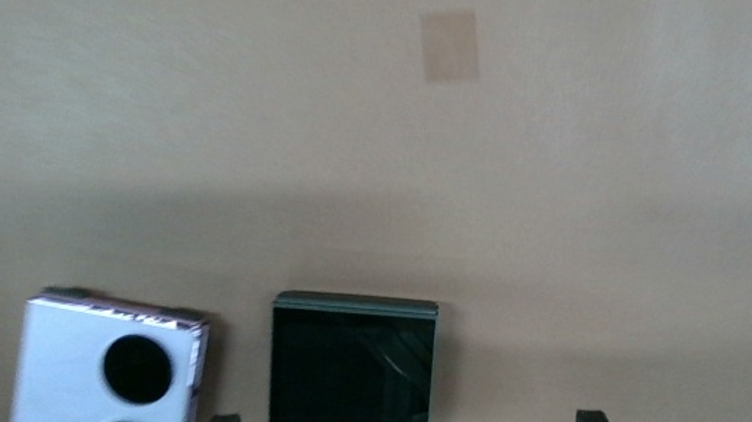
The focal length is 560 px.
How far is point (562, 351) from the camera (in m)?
0.258
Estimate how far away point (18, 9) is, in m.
0.242
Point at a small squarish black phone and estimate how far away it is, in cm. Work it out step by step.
Position in the image: (353, 386)
Edge pixels: (270, 383), (429, 395)
Size in pixels = √((429 − 270)² + (395 − 383)²) = 159 px
Actual size ≈ 6.9 cm
Distance = focal length × actual size ÷ size in pixels = 560 × 6.9 ÷ 159 = 24.3 cm
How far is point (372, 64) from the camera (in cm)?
24.5
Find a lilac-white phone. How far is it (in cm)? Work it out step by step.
Position in the image: (106, 395)
Edge pixels: (15, 383), (193, 408)
Size in pixels = √((193 − 15)² + (408 − 383)²) = 180 px
Actual size ≈ 7.9 cm
Distance = focal length × actual size ÷ size in pixels = 560 × 7.9 ÷ 180 = 24.6 cm
